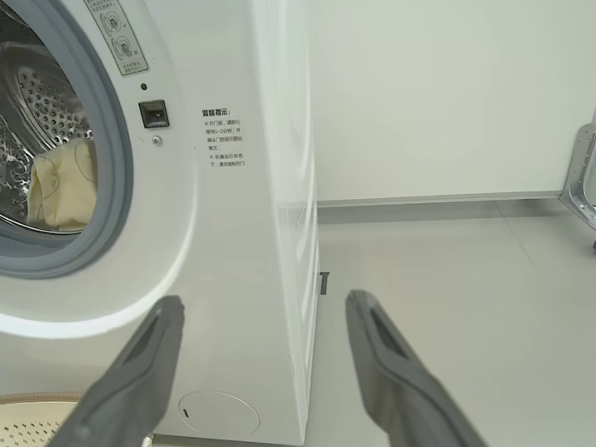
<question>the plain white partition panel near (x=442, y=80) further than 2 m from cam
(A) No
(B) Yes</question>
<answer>(A) No</answer>
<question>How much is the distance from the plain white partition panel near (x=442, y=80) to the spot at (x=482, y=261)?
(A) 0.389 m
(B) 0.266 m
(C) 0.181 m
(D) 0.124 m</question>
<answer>(A) 0.389 m</answer>
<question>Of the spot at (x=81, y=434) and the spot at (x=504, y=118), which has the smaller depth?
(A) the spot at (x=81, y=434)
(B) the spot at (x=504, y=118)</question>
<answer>(A) the spot at (x=81, y=434)</answer>
